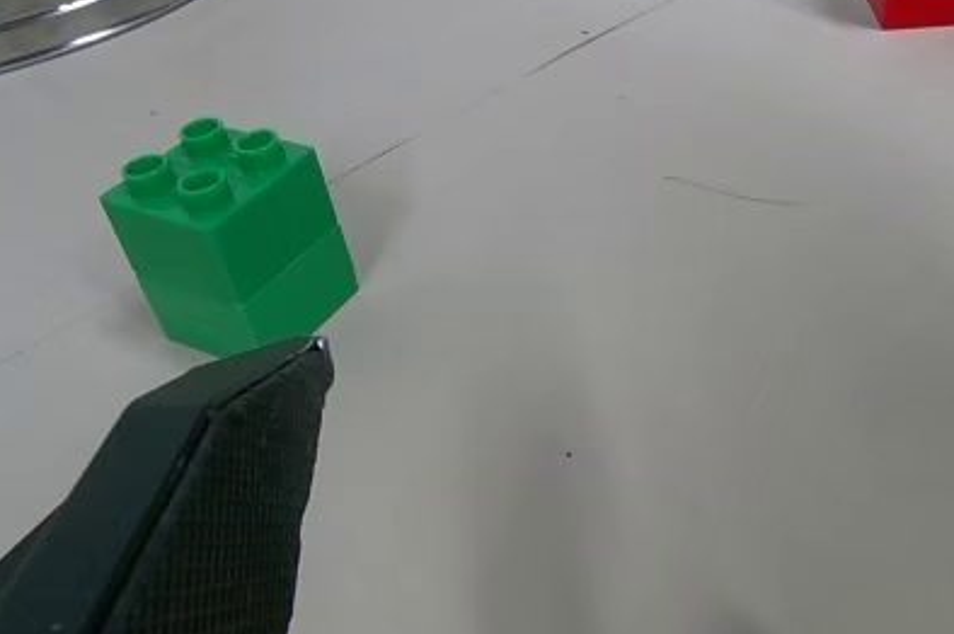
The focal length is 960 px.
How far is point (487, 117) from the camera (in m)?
0.276
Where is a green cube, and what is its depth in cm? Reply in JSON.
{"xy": [223, 221], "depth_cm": 17.7}
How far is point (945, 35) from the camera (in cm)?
28.6
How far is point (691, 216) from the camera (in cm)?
22.8
